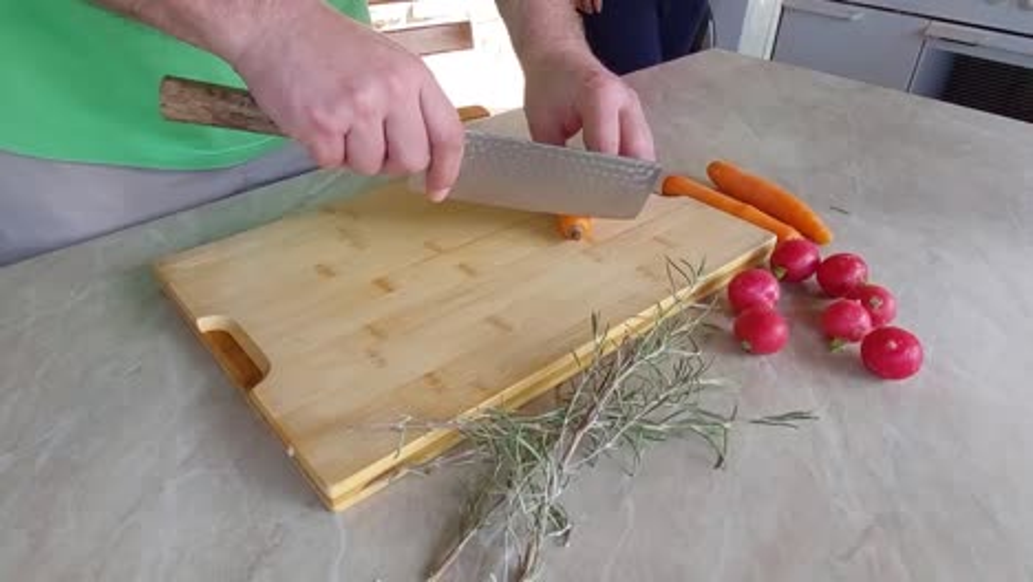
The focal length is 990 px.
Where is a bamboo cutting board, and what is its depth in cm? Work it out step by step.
Location: (422, 316)
Opposite edges: (215, 356), (771, 245)
Size in pixels = √((771 − 215)² + (356 − 245)²) = 567 px
Real size ≈ 32.5 cm
Depth = focal length × real size ÷ size in pixels = 990 × 32.5 ÷ 567 = 56.7 cm
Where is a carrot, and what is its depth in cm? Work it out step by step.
Location: (727, 206)
Opposite edges: (665, 179), (800, 236)
Size in pixels = √((800 − 665)² + (236 − 179)²) = 147 px
Real size ≈ 10.3 cm
Depth = focal length × real size ÷ size in pixels = 990 × 10.3 ÷ 147 = 69.4 cm
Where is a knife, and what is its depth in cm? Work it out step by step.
Location: (477, 170)
Opposite edges: (160, 91), (645, 197)
Size in pixels = √((645 − 160)² + (197 − 91)²) = 496 px
Real size ≈ 30.0 cm
Depth = focal length × real size ÷ size in pixels = 990 × 30.0 ÷ 496 = 59.9 cm
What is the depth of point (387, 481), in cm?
48.7
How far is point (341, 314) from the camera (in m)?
0.561
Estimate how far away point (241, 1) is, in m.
0.517
